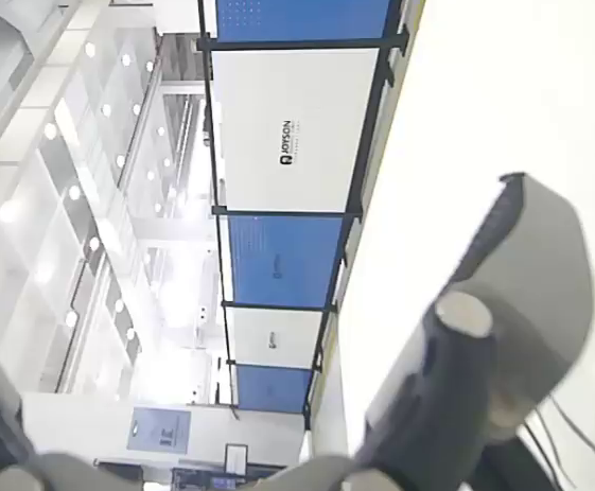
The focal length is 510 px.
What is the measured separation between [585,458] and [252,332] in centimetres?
419.8

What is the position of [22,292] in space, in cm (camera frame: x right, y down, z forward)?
(-357.3, 62.6, 587.9)

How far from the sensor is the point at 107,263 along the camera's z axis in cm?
695.2

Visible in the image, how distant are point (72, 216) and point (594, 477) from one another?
7.05 m

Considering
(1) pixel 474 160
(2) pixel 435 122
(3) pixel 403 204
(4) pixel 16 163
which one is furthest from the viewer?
(4) pixel 16 163

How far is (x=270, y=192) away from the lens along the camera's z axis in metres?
3.28

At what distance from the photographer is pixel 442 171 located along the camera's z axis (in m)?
0.42

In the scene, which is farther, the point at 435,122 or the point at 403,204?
the point at 403,204

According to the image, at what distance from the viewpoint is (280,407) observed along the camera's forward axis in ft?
17.45

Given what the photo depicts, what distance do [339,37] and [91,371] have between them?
6082mm

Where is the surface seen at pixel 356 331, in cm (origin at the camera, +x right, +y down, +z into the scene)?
(8.7, 12.5, 78.4)

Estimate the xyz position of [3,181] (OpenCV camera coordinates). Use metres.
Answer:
(-3.309, -0.710, 4.920)

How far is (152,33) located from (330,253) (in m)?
5.22

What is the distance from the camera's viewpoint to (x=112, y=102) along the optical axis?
6711 millimetres

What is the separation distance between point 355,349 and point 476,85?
1.722 ft

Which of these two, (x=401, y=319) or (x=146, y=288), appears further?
(x=146, y=288)

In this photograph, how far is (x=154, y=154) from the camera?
6.92 meters

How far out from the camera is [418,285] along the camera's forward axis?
19.41 inches

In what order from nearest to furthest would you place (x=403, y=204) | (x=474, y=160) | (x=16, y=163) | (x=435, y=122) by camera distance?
1. (x=474, y=160)
2. (x=435, y=122)
3. (x=403, y=204)
4. (x=16, y=163)

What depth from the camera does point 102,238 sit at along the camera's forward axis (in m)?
6.72

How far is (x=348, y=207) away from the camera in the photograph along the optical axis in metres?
3.42

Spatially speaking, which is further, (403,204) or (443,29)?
(403,204)

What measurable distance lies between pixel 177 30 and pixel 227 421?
17.299 ft
